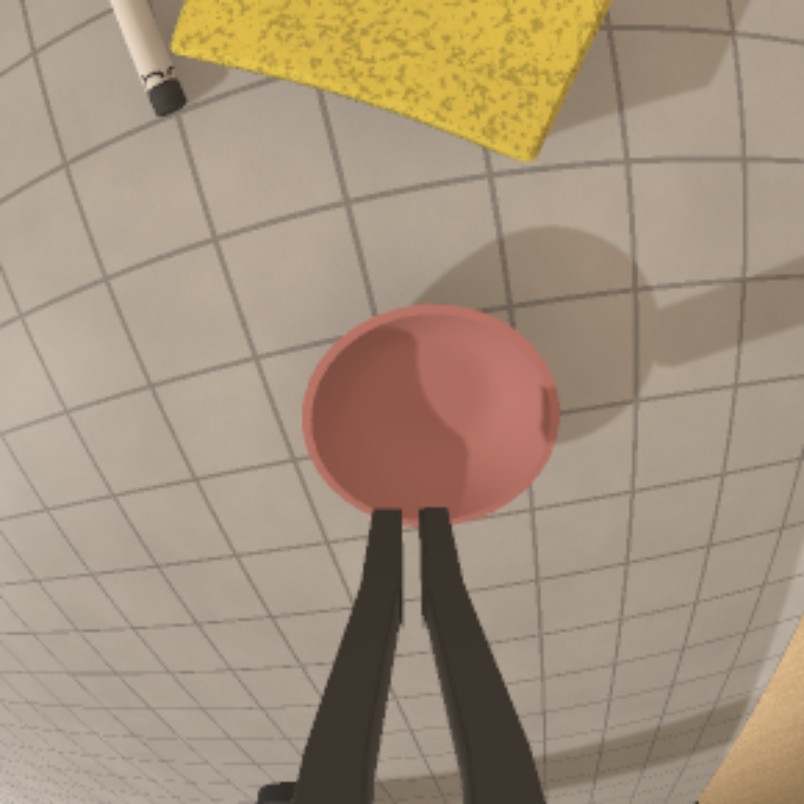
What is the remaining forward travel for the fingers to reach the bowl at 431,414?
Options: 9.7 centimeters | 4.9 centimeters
4.9 centimeters
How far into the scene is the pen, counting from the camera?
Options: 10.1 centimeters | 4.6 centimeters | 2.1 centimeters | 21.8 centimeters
10.1 centimeters
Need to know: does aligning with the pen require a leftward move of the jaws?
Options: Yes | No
Yes
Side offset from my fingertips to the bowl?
0.8 centimeters right
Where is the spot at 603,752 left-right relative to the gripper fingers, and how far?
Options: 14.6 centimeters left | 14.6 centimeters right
14.6 centimeters right
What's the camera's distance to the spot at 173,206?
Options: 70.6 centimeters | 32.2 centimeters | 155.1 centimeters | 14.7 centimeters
14.7 centimeters
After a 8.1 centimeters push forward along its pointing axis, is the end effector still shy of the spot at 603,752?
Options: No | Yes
No
